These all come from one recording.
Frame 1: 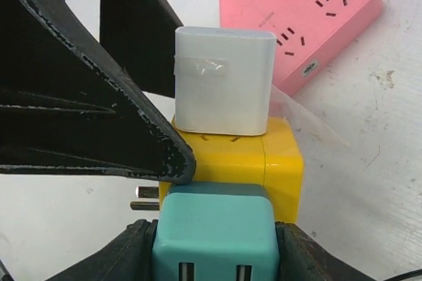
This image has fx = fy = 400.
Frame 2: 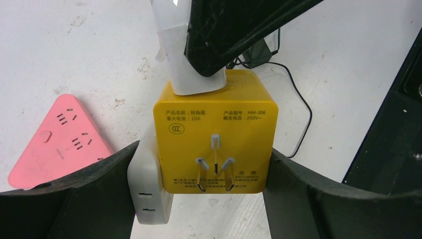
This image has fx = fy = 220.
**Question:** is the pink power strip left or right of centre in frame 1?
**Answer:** right

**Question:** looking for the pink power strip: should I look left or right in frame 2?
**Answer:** left

